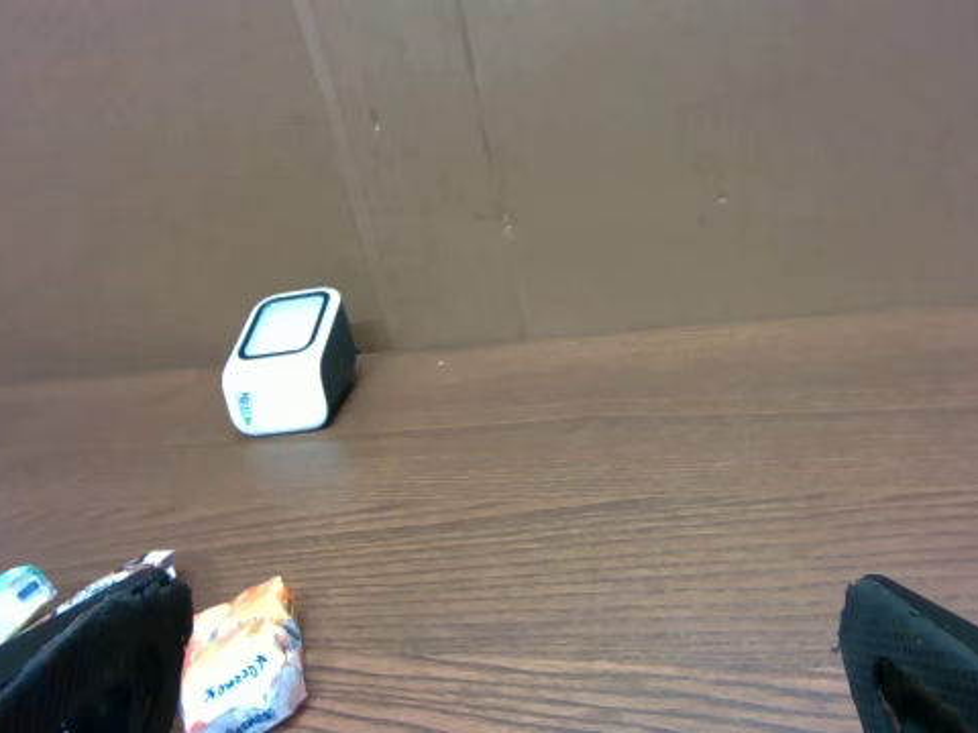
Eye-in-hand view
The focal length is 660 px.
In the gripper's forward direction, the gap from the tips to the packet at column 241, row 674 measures 13.8 centimetres.
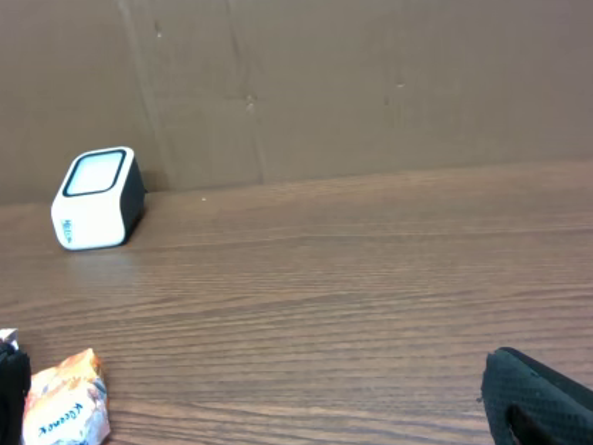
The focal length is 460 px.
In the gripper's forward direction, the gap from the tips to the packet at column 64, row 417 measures 13.8 centimetres.
